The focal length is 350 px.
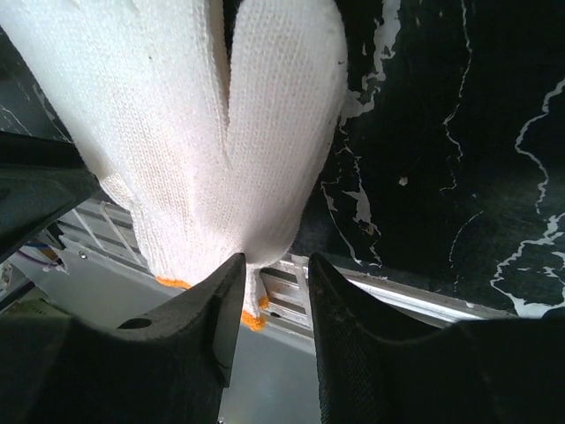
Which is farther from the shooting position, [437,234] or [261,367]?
[261,367]

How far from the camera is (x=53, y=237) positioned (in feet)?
1.124

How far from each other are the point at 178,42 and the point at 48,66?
2.93 inches

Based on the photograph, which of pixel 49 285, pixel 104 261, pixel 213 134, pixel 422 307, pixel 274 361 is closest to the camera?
pixel 213 134

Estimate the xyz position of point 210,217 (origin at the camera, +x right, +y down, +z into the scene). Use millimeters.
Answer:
(-31, 1, 149)

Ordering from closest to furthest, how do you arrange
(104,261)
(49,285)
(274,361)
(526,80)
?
(526,80), (274,361), (104,261), (49,285)

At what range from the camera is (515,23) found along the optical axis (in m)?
0.072

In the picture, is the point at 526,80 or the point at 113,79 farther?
the point at 113,79

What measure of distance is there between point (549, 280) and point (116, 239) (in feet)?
0.915

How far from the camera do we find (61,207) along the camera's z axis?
0.548 feet

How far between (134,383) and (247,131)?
8.2cm

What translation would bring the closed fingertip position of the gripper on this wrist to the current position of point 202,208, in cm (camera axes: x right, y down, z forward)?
(-3.2, -2.3, 0.0)

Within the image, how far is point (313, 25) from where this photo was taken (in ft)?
0.278

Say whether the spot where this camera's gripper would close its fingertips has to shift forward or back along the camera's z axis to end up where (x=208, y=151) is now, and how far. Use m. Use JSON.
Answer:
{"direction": "back", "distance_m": 0.023}

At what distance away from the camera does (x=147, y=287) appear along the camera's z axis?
31.1 cm

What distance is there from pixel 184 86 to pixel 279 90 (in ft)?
0.113

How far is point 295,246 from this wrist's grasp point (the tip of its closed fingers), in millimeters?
18

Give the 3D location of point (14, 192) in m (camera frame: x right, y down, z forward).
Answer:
(-0.120, -0.011, 0.152)

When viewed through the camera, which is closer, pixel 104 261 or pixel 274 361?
pixel 274 361

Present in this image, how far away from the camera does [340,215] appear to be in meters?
0.135

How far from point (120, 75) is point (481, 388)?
0.136 meters

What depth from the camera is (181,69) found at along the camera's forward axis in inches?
4.20

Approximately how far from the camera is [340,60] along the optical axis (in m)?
0.089

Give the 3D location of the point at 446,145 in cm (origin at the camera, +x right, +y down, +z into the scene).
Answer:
(4.6, -2.0, 9.6)

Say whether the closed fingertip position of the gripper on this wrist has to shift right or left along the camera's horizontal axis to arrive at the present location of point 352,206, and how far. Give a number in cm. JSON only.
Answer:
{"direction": "right", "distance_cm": 2.8}

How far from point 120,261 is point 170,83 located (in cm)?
23.1

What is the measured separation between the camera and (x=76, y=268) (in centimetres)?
40.0
